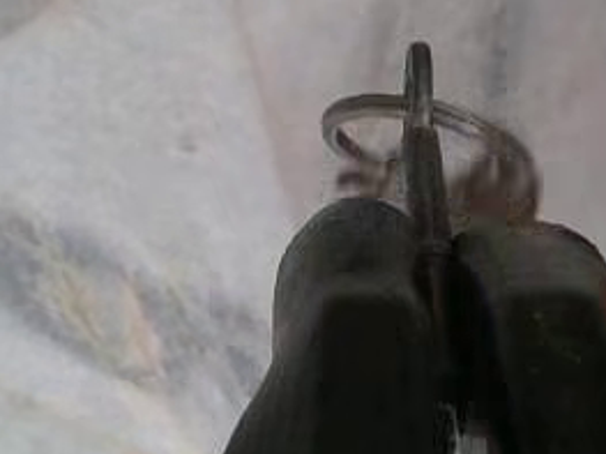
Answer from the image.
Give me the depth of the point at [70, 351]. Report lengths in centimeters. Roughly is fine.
66 centimeters
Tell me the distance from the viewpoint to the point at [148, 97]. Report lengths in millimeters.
646 millimeters
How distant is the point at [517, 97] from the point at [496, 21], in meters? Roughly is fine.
0.05 meters
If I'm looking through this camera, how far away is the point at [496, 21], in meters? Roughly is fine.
0.62 meters
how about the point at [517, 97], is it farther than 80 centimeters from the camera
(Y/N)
N
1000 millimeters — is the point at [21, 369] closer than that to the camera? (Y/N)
Y
